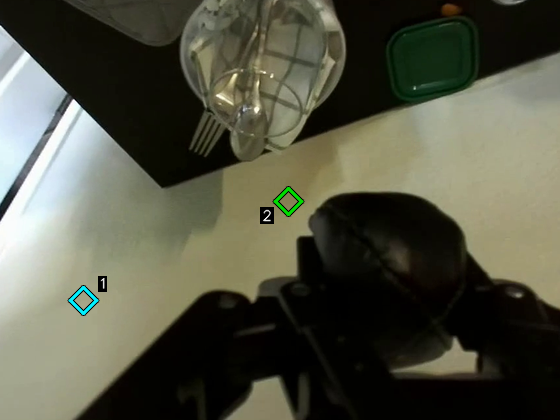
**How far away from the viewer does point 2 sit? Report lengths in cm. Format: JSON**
{"estimate_cm": 56.0}

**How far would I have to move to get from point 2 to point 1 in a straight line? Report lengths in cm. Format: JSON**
{"estimate_cm": 31.7}

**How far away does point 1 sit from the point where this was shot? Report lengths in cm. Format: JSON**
{"estimate_cm": 64.9}

